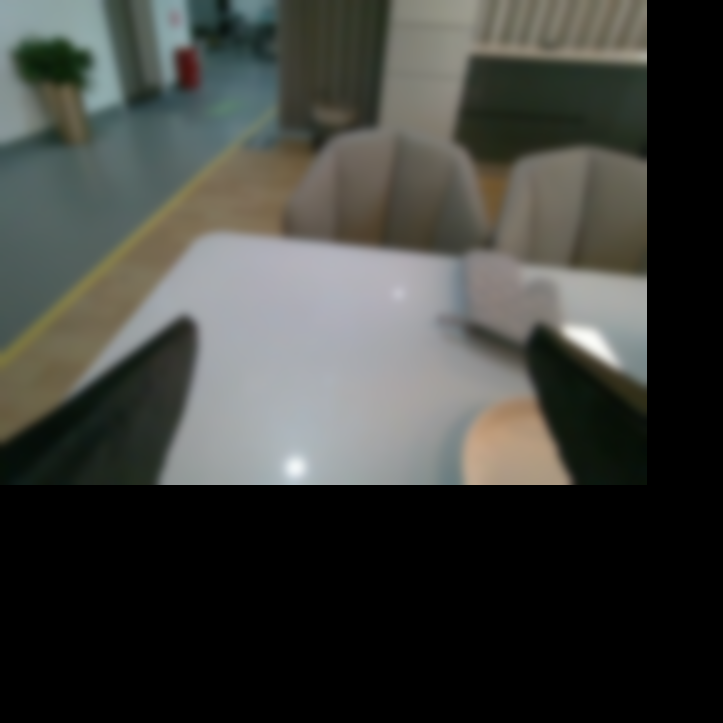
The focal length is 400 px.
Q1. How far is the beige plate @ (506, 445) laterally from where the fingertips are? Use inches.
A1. Right 7.7 inches.

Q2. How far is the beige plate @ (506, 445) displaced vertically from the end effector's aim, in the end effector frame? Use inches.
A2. Down 13.6 inches.

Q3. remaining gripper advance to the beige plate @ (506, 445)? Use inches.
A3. ~7.8 inches.

